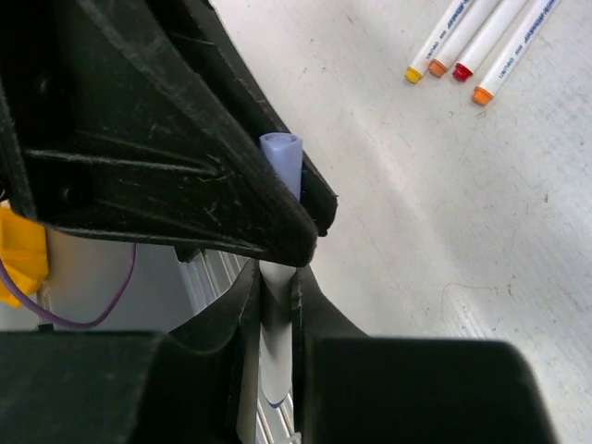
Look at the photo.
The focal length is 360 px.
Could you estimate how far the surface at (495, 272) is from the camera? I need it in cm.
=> 22.2
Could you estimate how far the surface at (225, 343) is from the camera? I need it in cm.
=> 6.6
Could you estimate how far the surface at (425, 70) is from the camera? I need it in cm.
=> 25.5
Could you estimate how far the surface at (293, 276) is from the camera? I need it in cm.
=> 12.3
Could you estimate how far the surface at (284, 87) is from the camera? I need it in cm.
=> 34.8
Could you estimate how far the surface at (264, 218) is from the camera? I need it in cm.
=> 9.9
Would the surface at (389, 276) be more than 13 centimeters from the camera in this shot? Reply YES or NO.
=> YES
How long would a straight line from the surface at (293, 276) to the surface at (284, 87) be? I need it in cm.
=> 27.1
